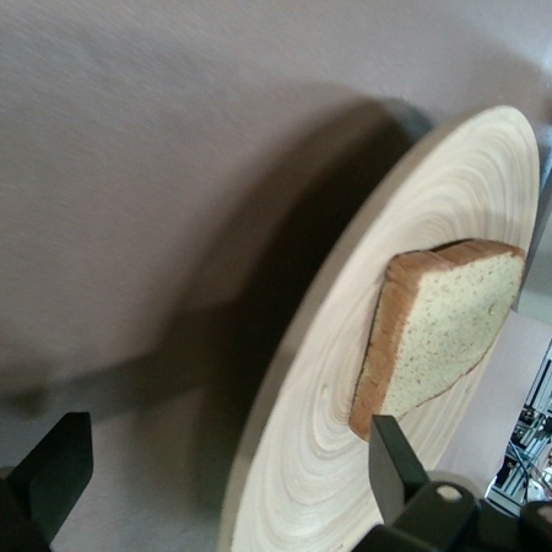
the toast @ (440, 325) left/right from fingers (centimeters)	right 10.7
fingertip advance needed to reach the toast @ (440, 325) (centimeters)	9.2
the toast @ (440, 325) up/down offset (gripper frame) (centimeters)	up 2.1
